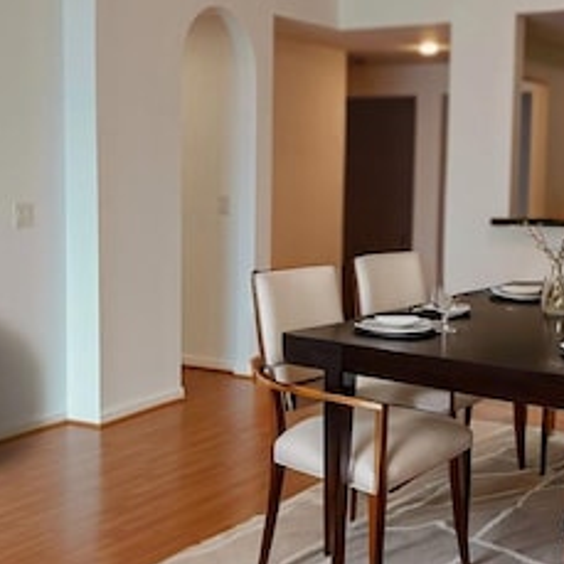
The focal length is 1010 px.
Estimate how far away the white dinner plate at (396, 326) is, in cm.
316.0
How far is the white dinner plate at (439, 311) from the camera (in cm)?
357.8
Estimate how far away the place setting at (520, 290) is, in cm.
410.5
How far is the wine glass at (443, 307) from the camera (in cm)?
344.1
